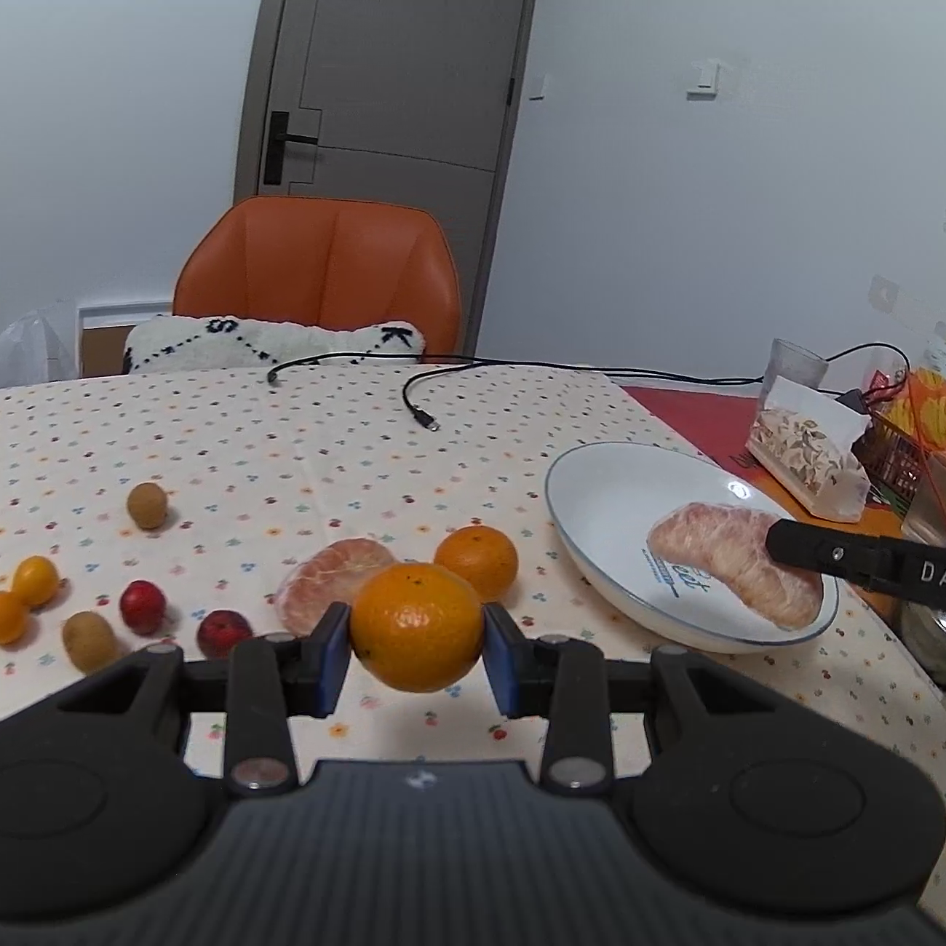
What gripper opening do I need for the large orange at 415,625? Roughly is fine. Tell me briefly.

34 millimetres

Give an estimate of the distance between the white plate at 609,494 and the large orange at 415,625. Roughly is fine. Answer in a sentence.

They're about 269 millimetres apart.

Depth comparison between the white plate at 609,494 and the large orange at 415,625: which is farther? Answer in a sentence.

The white plate lies farther out.

